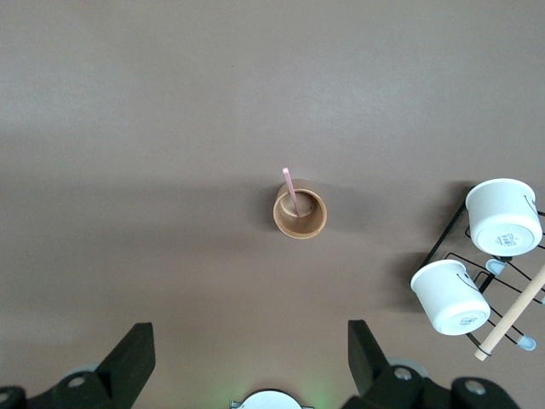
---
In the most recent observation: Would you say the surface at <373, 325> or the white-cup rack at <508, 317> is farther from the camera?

The surface at <373, 325>

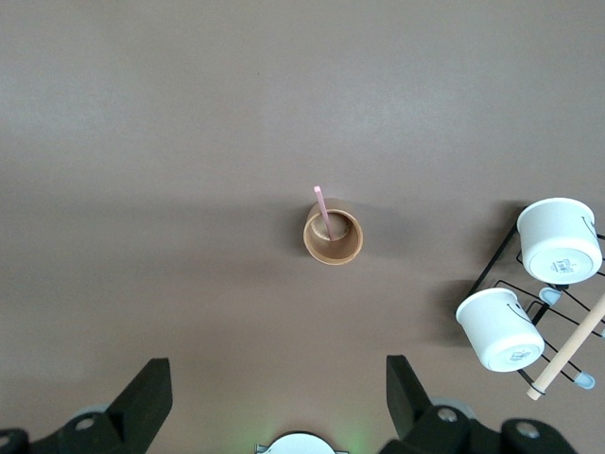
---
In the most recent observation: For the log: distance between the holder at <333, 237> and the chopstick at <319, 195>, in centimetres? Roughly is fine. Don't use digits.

Eleven centimetres

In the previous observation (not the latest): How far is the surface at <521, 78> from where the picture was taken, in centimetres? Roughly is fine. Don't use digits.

Fifty-six centimetres

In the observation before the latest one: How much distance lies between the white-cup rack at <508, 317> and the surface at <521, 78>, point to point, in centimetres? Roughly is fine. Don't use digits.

Forty centimetres

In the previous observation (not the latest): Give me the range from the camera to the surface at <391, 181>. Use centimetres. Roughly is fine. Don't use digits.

Sixty-one centimetres

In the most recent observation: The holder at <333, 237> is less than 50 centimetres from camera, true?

No

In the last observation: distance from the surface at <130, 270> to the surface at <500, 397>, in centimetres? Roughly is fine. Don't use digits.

Seventy-two centimetres

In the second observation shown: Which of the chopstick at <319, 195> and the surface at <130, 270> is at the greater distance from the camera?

The surface at <130, 270>

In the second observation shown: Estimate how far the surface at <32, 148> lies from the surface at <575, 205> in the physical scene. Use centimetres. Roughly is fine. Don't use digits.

Eighty-five centimetres

